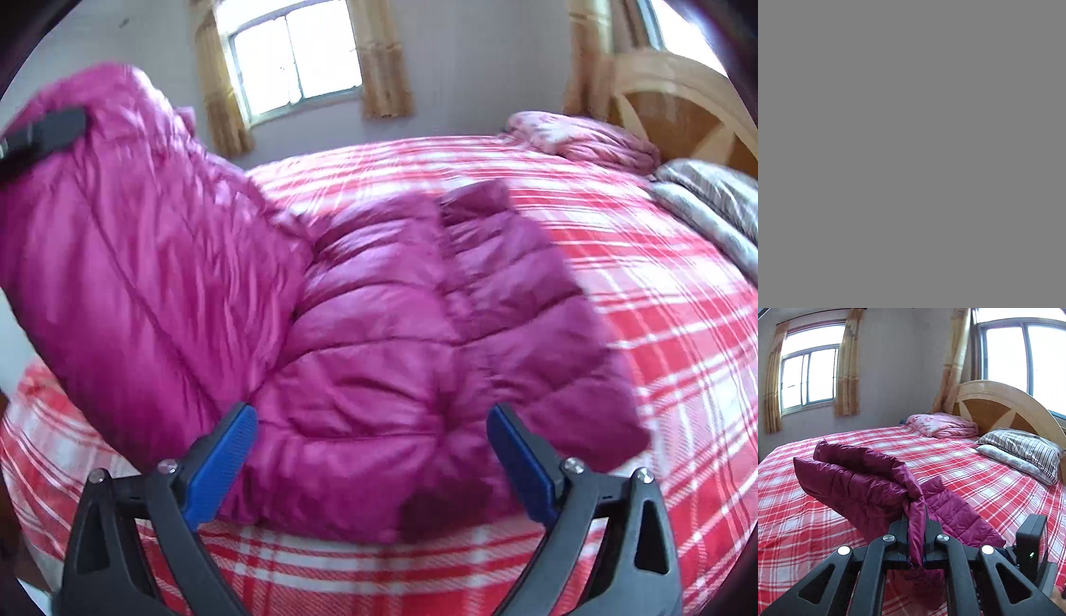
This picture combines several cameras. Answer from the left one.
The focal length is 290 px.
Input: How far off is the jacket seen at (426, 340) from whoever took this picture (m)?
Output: From the viewpoint of this photo, the jacket seen at (426, 340) is 0.195 m away.
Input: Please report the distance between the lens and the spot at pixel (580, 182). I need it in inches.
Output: The spot at pixel (580, 182) sits 18.6 in from the camera.
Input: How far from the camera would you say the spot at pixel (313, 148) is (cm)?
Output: In this image, the depth of the spot at pixel (313, 148) is roughly 181.3 cm.
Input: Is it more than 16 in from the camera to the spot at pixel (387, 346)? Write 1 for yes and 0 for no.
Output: 0
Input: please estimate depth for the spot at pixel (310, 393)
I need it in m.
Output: The spot at pixel (310, 393) sits 0.184 m from the camera.
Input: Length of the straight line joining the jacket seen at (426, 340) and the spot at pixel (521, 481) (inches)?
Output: The jacket seen at (426, 340) and the spot at pixel (521, 481) are 4.9 in apart.
